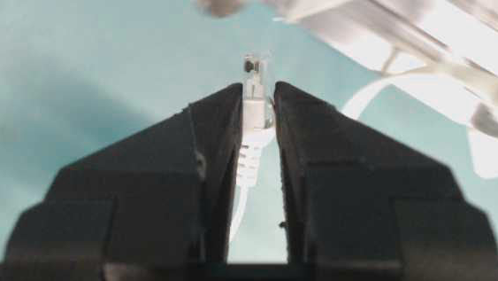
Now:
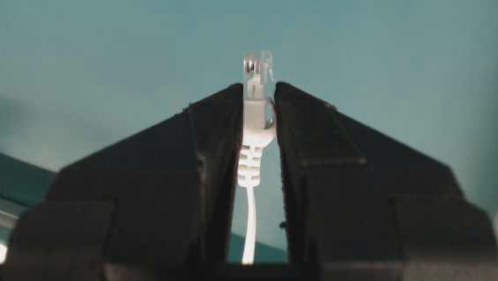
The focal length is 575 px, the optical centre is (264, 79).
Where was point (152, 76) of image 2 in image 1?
out of view
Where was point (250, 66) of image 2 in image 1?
moved
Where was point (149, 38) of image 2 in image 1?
out of view
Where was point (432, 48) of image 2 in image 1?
out of view
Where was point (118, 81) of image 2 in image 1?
out of view
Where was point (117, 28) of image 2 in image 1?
out of view
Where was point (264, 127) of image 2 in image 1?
moved
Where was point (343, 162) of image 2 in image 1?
on the gripper
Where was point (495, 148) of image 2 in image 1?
out of view
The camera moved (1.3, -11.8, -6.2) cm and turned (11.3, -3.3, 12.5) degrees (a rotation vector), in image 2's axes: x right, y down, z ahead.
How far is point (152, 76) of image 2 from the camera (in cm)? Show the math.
Same point in image 1: out of view, so can't triangulate
Estimated depth: about 24.6 cm
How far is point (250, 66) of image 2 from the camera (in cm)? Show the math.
Same point in image 1: it moved, so can't triangulate
Estimated depth: about 16.3 cm
